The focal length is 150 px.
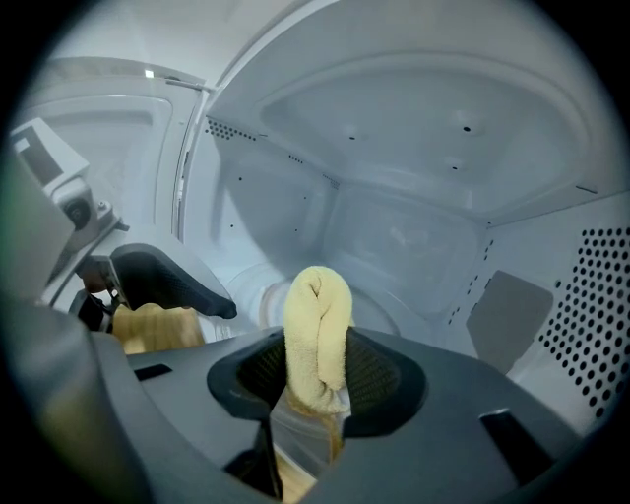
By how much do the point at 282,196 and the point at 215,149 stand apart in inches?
4.97

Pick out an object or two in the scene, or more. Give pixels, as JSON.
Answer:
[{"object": "round glass turntable plate", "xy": [392, 311]}]

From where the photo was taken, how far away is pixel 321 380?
8.5cm

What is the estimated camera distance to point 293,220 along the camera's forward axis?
0.279m

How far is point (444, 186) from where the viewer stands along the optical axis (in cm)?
14.6

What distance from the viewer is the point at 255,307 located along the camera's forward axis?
146 mm

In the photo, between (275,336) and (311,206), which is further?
(311,206)

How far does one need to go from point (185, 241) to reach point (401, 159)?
27.2cm

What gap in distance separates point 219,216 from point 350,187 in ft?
0.800

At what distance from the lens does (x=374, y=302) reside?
0.220m

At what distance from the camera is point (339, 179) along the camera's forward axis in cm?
27.3

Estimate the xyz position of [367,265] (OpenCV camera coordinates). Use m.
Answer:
(0.105, 0.030, 0.298)

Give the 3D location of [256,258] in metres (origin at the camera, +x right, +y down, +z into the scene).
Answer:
(-0.100, 0.012, 0.234)

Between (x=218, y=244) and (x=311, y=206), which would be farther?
(x=311, y=206)

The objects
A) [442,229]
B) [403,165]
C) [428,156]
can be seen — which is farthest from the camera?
[442,229]

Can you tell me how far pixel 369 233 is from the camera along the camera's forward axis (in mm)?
286

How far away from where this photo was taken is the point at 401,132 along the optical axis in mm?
103

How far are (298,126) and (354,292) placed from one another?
243 mm
